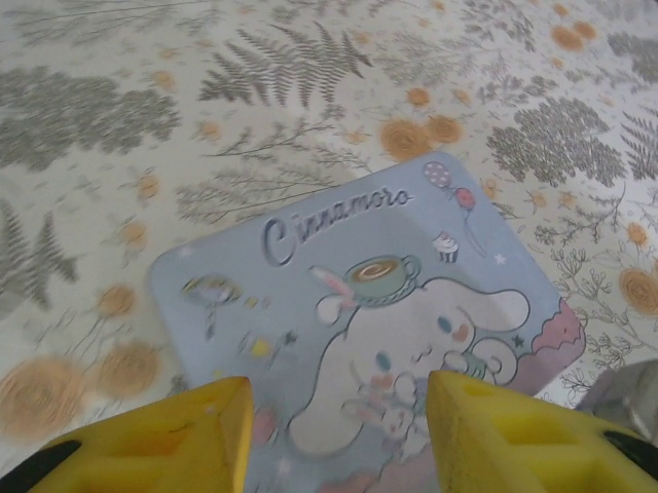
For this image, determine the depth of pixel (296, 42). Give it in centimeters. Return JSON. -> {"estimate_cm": 35.1}
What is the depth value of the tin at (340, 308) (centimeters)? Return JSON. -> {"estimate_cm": 17.3}
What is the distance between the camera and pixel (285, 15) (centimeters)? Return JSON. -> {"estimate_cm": 36.3}
